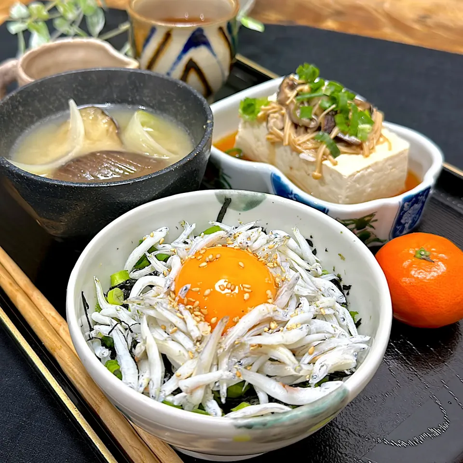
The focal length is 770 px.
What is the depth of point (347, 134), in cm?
39.6
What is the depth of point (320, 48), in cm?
59.5
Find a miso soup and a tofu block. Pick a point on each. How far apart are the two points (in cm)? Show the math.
Miso soup: pixel (102, 144), depth ~ 40.6 cm
Tofu block: pixel (338, 176), depth ~ 38.6 cm
Gap in the image plane ~ 12.3 cm
Depth gap = 40.6 - 38.6 = 2.0 cm
Total distance = sqrt(gap in the image plane**2 + depth gap**2) = sqrt(12.3**2 + 2.0**2) = 12.5 cm
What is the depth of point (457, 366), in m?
0.344
